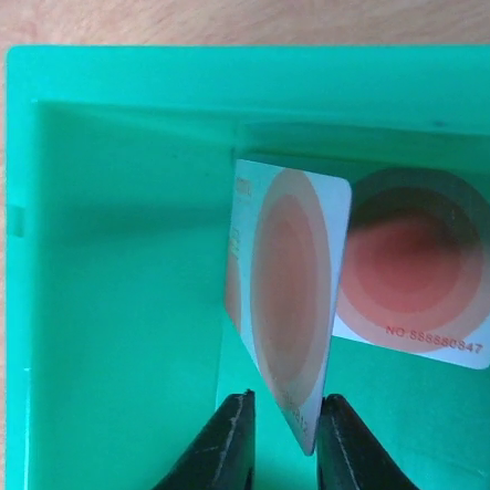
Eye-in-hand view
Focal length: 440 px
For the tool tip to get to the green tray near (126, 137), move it 3.8 centimeters to the left, 5.4 centimeters up and 3.5 centimeters forward.
